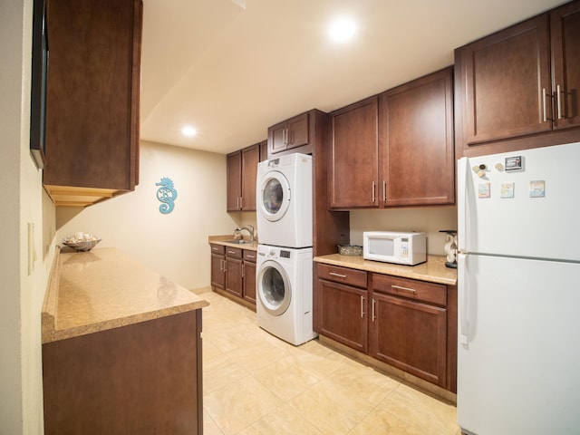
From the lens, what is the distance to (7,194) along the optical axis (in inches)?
19.9

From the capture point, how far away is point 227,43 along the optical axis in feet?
5.34

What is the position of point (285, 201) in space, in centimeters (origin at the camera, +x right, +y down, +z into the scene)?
(-5, -16, 255)

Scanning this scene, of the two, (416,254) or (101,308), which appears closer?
(101,308)

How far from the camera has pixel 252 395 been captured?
1.83 m

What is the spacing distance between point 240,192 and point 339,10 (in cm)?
311

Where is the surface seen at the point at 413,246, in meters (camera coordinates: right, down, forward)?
(1.00, 0.23, 2.07)

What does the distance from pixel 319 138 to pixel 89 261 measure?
242 centimetres

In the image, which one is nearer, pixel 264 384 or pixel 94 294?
pixel 94 294

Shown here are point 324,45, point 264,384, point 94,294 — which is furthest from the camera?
point 264,384

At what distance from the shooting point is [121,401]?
3.33 ft

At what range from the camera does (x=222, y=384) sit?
1954 millimetres

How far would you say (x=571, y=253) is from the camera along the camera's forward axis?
1173 millimetres

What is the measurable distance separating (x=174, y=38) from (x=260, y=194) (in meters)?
1.66

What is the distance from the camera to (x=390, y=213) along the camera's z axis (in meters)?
2.62

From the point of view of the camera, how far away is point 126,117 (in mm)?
1104

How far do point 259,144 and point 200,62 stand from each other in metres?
2.03

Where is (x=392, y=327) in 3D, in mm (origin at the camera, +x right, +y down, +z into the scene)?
(801, 857, 1995)

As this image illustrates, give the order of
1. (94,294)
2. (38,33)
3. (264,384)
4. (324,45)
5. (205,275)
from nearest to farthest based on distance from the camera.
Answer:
(38,33), (94,294), (324,45), (264,384), (205,275)

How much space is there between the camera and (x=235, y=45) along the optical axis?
1646mm

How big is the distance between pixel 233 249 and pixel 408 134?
9.09 feet

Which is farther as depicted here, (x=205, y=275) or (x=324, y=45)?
(x=205, y=275)

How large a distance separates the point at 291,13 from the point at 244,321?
3008mm
